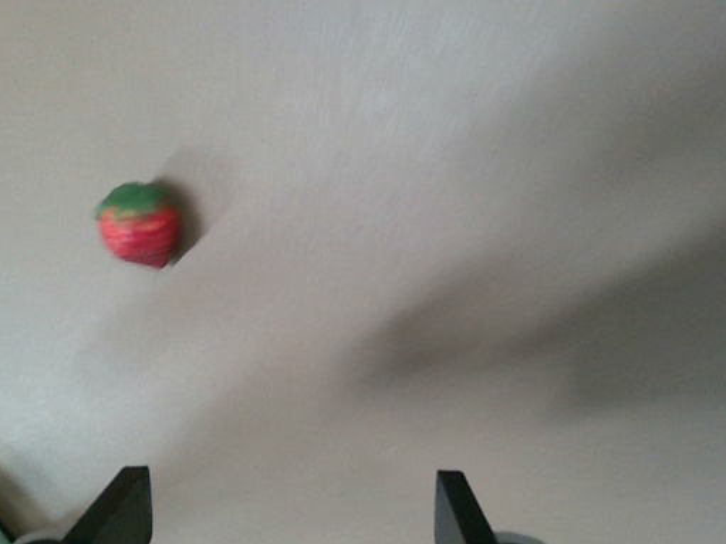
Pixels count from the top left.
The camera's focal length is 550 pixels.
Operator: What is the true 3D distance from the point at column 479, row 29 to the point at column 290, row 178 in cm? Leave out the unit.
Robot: 8.5
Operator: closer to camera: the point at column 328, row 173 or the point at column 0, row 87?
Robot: point at column 328, row 173
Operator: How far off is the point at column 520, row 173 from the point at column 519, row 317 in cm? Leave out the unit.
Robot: 5.1
